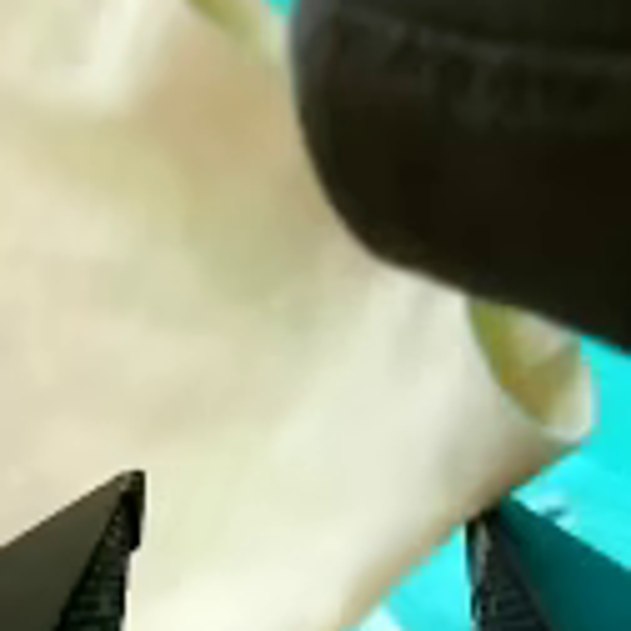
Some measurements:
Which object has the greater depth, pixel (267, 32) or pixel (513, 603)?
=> pixel (267, 32)
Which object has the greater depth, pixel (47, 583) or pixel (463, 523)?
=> pixel (463, 523)
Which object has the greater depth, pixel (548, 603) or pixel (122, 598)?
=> pixel (122, 598)
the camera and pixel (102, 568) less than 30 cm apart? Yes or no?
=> Yes
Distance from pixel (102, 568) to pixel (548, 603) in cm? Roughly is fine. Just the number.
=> 5
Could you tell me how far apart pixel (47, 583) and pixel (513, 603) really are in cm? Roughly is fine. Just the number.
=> 5
